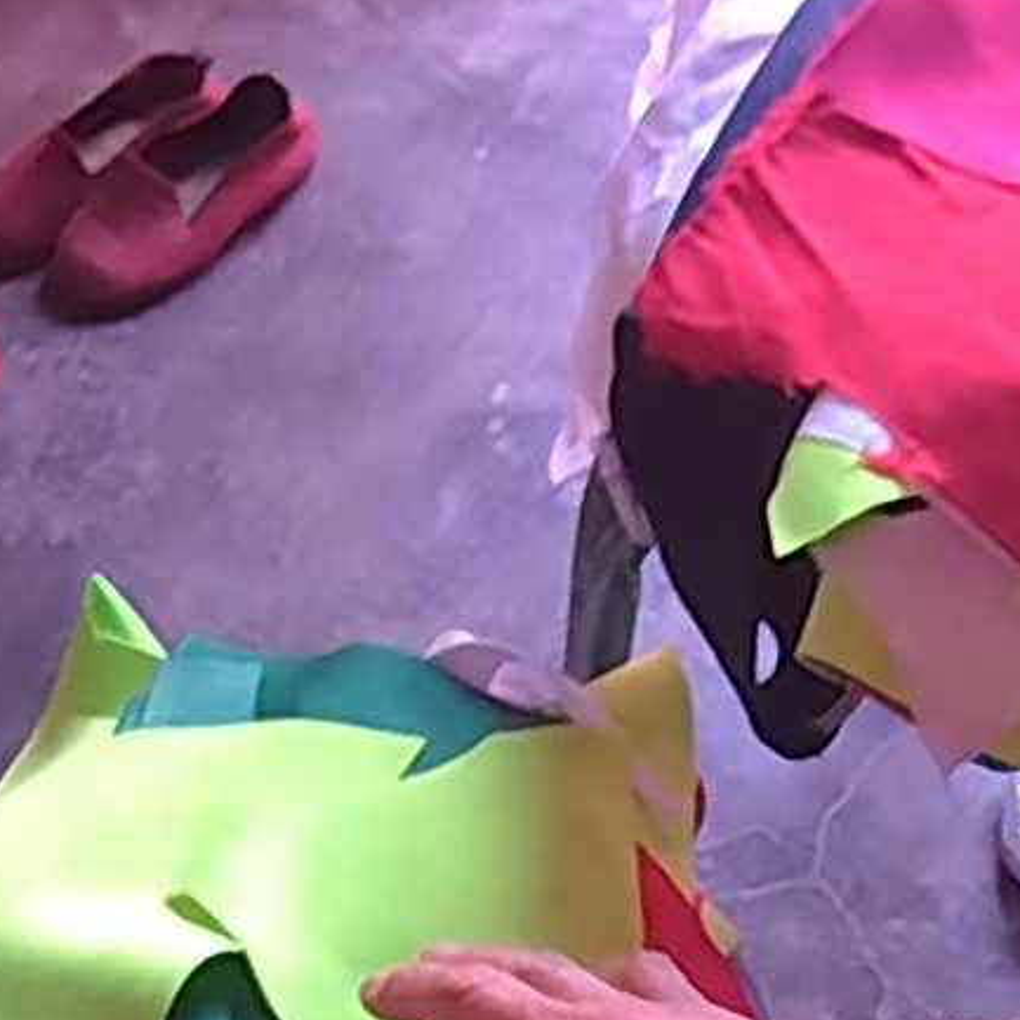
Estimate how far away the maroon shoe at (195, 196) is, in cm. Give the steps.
Edge pixels: (53, 314), (295, 96)
Physical span parallel to the image plane ≈ 21.2 cm
Apparent span = √((295 − 53)² + (314 − 96)²) = 326 px
Focal length ≈ 1670 px
Distance = focal length × physical span / apparent span = 1670 × 21.2 / 326 = 108.6 cm
